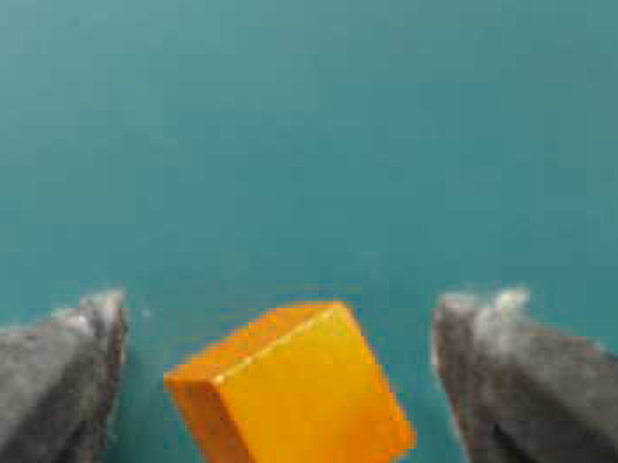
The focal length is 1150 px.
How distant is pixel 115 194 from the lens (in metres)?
0.181

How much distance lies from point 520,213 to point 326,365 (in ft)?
0.193

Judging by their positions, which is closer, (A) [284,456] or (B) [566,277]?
(A) [284,456]

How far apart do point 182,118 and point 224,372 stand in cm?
4.6

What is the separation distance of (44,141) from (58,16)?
0.020 metres

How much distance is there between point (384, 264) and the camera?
0.651ft

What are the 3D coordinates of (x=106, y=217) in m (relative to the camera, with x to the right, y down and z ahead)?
(-0.032, -0.002, 0.180)

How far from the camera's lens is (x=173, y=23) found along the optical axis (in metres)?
0.187

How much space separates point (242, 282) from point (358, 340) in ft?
0.086

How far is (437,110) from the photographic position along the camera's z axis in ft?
0.672

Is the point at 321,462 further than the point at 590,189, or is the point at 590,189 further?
the point at 590,189

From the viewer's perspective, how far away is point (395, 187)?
0.658 ft

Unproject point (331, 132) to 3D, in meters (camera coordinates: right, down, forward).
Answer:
(0.004, -0.017, 0.197)

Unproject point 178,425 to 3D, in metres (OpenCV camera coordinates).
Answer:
(-0.021, 0.031, 0.183)

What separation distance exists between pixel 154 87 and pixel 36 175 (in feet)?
0.080

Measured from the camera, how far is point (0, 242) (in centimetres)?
17.3

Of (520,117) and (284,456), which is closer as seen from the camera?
(284,456)

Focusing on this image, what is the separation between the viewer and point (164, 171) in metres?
0.185

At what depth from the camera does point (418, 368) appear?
0.653ft

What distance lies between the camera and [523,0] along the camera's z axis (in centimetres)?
21.4
